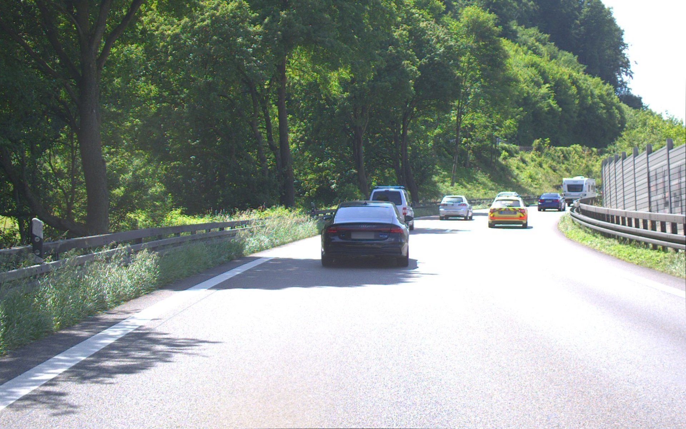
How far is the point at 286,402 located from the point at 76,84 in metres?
21.2

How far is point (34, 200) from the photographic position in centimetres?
3198

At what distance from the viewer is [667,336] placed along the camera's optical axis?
46.3ft

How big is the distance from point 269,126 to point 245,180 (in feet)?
19.0

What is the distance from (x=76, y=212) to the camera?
3581 centimetres

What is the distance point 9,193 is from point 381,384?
21433mm

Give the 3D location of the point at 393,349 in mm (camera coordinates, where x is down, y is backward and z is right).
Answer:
(1385, -12297, 527)

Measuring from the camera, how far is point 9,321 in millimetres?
11525

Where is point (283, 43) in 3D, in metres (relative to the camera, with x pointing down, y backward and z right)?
(-7.05, -52.19, -2.46)

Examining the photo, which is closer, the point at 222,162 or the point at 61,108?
the point at 61,108

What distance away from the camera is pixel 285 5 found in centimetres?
5611

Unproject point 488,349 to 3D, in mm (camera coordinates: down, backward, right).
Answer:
(1405, -12438, 1498)

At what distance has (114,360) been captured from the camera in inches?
447

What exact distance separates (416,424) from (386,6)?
5013 cm

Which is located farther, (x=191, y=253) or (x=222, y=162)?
(x=222, y=162)

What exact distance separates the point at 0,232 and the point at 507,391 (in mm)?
23200

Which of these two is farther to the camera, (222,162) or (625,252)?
(222,162)

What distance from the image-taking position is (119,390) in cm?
951

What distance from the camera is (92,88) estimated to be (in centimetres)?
2929

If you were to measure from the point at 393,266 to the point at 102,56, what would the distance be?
867 cm

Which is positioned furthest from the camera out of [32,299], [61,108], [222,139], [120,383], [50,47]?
[222,139]

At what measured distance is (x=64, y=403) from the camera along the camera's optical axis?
352 inches

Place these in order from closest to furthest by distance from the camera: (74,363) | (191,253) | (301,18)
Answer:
(74,363), (191,253), (301,18)
